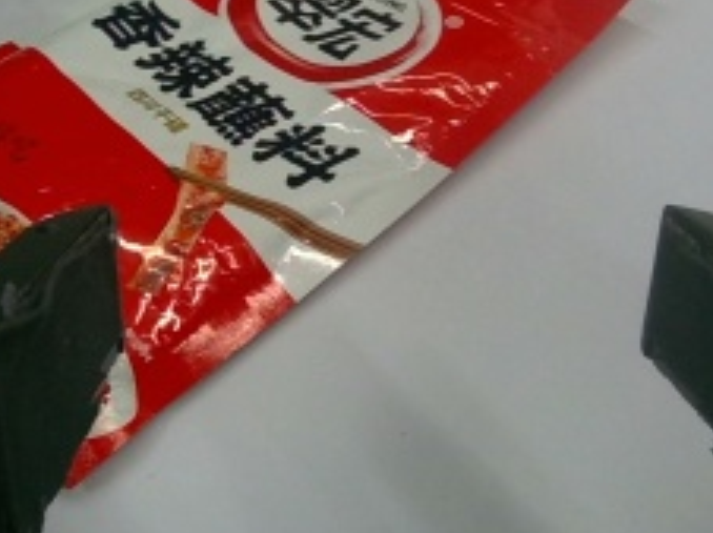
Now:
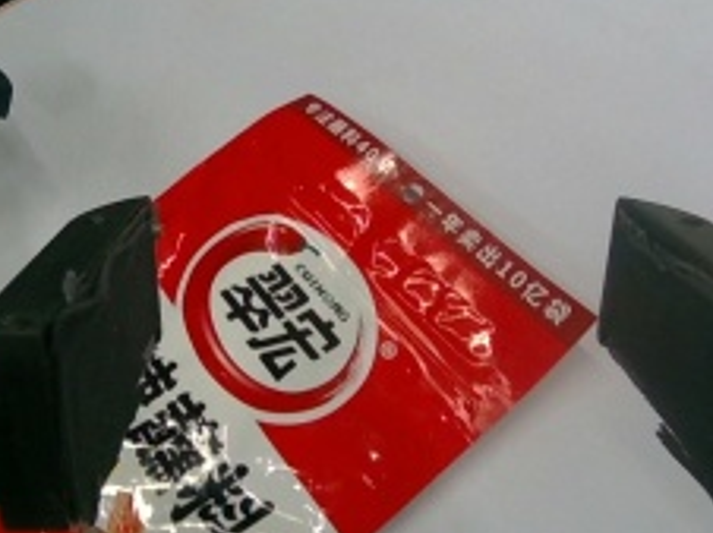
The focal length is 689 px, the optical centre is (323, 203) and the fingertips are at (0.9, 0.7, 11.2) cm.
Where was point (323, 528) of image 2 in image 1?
[414, 157]
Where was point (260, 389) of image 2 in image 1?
[323, 68]
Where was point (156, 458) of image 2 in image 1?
[224, 121]
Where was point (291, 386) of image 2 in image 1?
[357, 60]
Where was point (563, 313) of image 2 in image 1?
out of view
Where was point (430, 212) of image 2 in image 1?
out of view
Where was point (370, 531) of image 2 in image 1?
[467, 150]
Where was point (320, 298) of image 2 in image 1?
out of view
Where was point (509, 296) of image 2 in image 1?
out of view
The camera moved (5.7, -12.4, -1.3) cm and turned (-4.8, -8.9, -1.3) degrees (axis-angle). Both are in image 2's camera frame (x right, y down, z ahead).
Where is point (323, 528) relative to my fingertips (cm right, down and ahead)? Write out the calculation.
Same point in image 1: (414, 157)
Lens distortion: small
Corrected for the turn = (414, 157) rotated by (4.8, 8.9, 1.3) degrees = (529, 99)
Parallax in y = 99 − 528 = -429 px
Pixels from centre = 99 − 203 = -104 px
Depth = (focal length × move down − pixels from centre × move ahead) / parallax = (689 × (-12.4) − (-104) × (-1.3)) / (-429) = (-8543.6 − 135.2) / (-429) = -8678.8 / (-429) = 20.2 cm
Right of the camera = (x − centre x) × depth / focal length = (323 − 323) × 20.2 / 689 = 0.0 cm
Down from the camera = (y − centre y) × depth / focal length = (528 − 203) × 20.2 / 689 = 9.5 cm
From the fingertips = (right, down, depth) − fingertips = (0.0, 9.5, 20.2) − (0.9, 0.7, 11.2) = (-0.9, 8.8, 9.0) cm
Between the fingers? no
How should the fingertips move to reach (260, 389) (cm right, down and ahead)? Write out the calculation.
Same point in image 1: (323, 68)
Lens distortion: small
Corrected for the turn = (323, 68) rotated by (4.8, 8.9, 1.3) degrees = (436, 6)
Parallax in y = 6 − 389 = -383 px
Pixels from centre = 6 − 203 = -197 px
Depth = (focal length × move down − pixels from centre × move ahead) / parallax = (689 × (-12.4) − (-197) × (-1.3)) / (-383) = (-8543.6 − 256.1) / (-383) = -8799.7 / (-383) = 23.0 cm
Right of the camera = (x − centre x) × depth / focal length = (260 − 323) × 23.0 / 689 = -2.1 cm
Down from the camera = (y − centre y) × depth / focal length = (389 − 203) × 23.0 / 689 = 6.2 cm
From the fingertips = (right, down, depth) − fingertips = (-2.1, 6.2, 23.0) − (0.9, 0.7, 11.2) = (-3.0, 5.5, 11.8) cm
Between the fingers? no
